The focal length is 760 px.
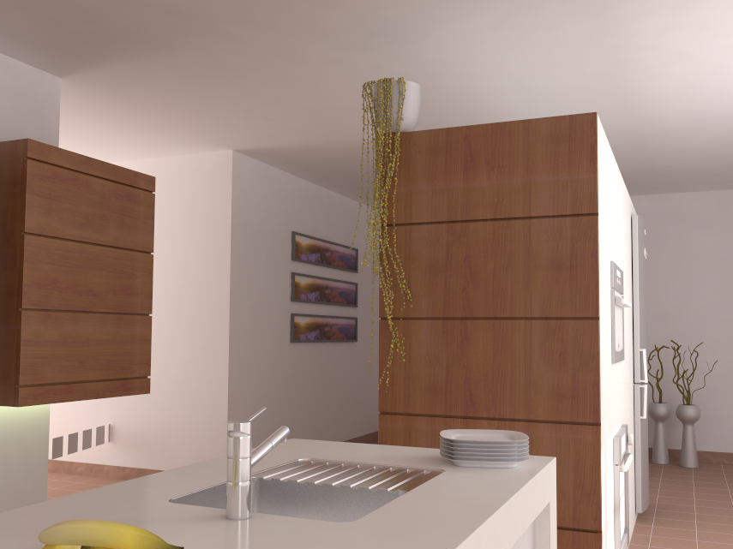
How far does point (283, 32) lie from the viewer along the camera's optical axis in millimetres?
3467

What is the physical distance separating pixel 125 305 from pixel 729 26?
317 cm

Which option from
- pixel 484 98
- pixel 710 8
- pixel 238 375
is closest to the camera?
pixel 710 8

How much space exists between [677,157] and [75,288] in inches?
175

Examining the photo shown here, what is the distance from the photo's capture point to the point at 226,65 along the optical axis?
12.7ft

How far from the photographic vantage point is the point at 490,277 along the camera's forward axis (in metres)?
3.08

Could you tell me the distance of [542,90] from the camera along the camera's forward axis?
4268mm

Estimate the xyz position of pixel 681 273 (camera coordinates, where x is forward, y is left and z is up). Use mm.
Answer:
(7187, -2953, 7)

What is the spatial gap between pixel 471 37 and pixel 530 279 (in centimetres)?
123

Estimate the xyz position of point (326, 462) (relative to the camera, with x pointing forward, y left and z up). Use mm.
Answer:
(1976, 105, -493)

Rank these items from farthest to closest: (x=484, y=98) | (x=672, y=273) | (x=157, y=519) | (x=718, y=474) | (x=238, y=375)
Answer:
(x=672, y=273) → (x=718, y=474) → (x=238, y=375) → (x=484, y=98) → (x=157, y=519)

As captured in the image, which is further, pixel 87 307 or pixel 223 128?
pixel 223 128

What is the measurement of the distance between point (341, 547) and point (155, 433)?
487 cm

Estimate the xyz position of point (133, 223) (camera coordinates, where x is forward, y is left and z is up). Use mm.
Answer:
(4034, 1244, 270)

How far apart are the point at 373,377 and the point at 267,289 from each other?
94.9 inches

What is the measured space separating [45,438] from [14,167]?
1430 mm

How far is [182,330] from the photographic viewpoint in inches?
224

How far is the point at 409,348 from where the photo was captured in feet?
10.5

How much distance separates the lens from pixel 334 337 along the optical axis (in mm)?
7211

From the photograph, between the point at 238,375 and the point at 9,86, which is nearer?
the point at 9,86

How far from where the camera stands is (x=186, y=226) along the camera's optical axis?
575cm

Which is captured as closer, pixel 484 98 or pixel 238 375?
pixel 484 98

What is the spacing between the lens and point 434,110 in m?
4.66
